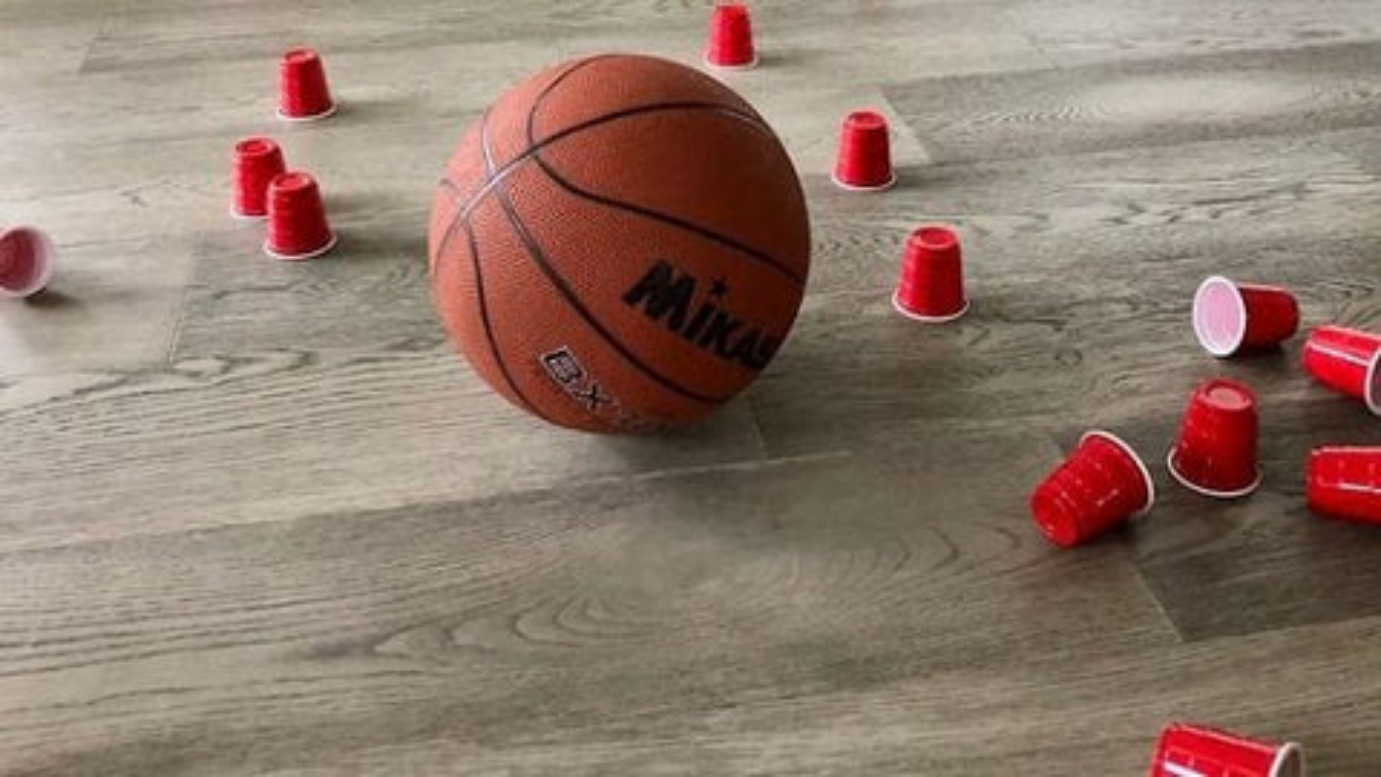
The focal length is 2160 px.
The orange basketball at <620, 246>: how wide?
0.22m
